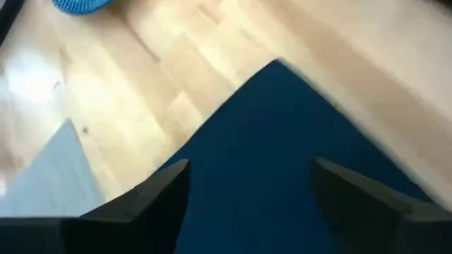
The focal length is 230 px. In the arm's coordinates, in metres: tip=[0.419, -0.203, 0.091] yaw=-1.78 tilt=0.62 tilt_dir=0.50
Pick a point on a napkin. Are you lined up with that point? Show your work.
Napkin: at (282, 162)
Spot straight below the gripper: (284, 160)
Error right in the picture ≈ -0.001 m
Error up in the picture ≈ -0.002 m
Picture right, in the arm's axes = (cos(yaw), sin(yaw)) = (cos(-1.78), sin(-1.78)) = (-0.208, -0.978)
Picture up, in the arm's axes = (-sin(yaw), cos(yaw)) = (0.978, -0.208)
Move = error right * picture right + error up * picture up = -0.001 * (-0.208, -0.978) + (-0.002) * (0.978, -0.208) = (-0.002, 0.001) m
Target = tip + move = (0.419, -0.203) + (-0.002, 0.001) = (0.417, -0.202) m
Distance to move = sqrt((-0.002)^2 + 0.001^2) = 0.002 m
Lined up (within 0.02 m)? 0.002 < 0.02, so yes
